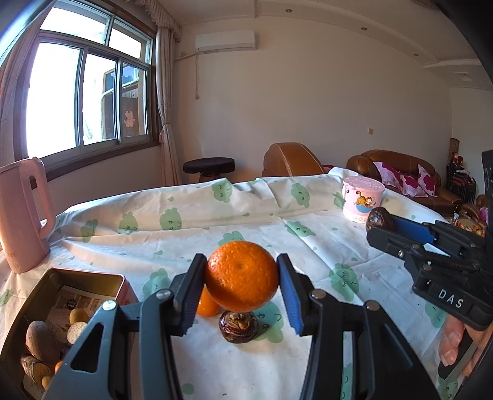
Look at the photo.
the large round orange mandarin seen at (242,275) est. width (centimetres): 4.2
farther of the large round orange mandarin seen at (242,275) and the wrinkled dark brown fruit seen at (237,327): wrinkled dark brown fruit
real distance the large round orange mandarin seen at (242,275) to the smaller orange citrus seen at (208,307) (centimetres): 9.9
